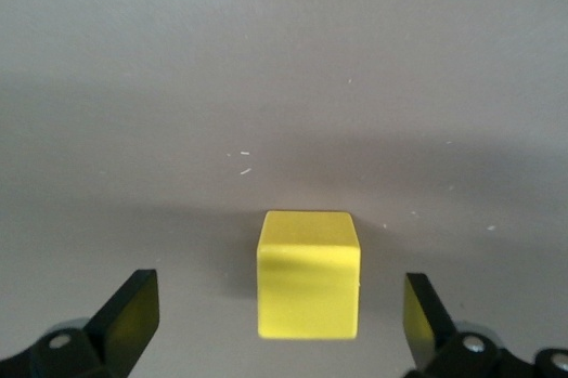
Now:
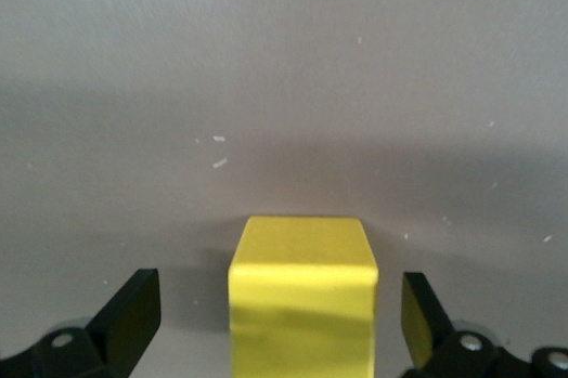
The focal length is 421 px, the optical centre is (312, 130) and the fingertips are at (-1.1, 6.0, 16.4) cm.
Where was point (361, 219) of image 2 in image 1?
[350, 213]
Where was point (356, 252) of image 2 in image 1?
[345, 237]
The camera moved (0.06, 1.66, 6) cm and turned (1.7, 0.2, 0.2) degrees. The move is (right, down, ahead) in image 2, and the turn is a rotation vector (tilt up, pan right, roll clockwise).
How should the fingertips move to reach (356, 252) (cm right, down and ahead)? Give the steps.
Match in image 1: (345, 237)
Lens distortion: small, but the point shifts too little to triangulate reliably
Estimated depth ≈ 15.3 cm
Right of the camera = (x - centre x) × depth / focal length = (356 - 312) × 15.3 / 421 = 1.6 cm
Down from the camera = (y - centre y) × depth / focal length = (252 - 130) × 15.3 / 421 = 4.4 cm
From the fingertips = (right, down, depth) - fingertips = (1.6, 4.4, 15.3) - (-1.1, 6.0, 16.4) = (2.7, -1.6, -1.1) cm
Between the fingers? maybe
